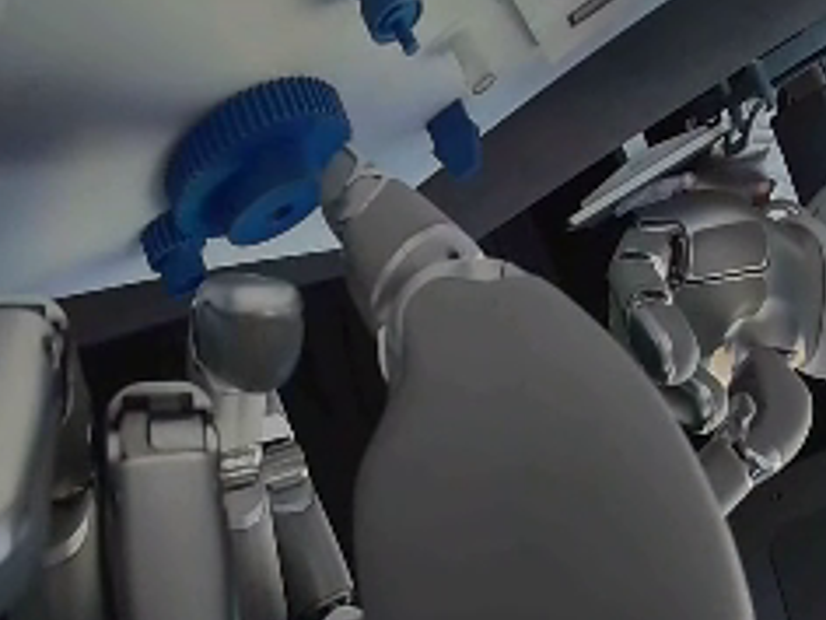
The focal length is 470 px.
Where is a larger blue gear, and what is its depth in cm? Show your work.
Location: (253, 166)
Endpoints: (168, 209), (347, 120)
Size in the image = √((347 − 168)² + (209 − 120)²) = 200 px
True size ≈ 5.6 cm
Distance = focal length × true size / size in the image = 470 × 5.6 / 200 = 13.2 cm
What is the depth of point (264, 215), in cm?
14.0
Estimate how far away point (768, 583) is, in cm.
155.3
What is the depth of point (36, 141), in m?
0.084
